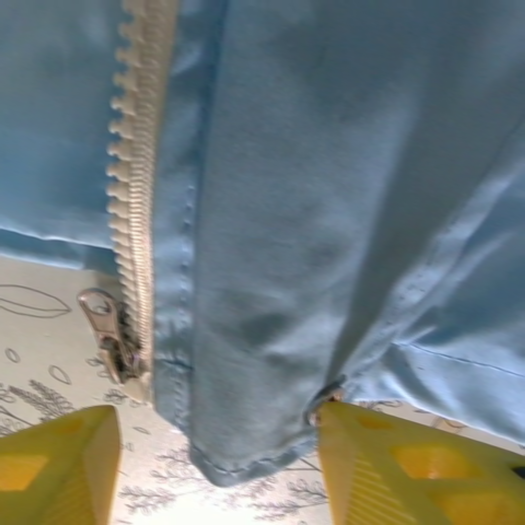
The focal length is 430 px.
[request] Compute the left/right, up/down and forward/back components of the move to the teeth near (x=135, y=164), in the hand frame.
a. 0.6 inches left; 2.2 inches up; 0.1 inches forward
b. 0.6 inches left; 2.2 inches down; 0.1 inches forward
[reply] a
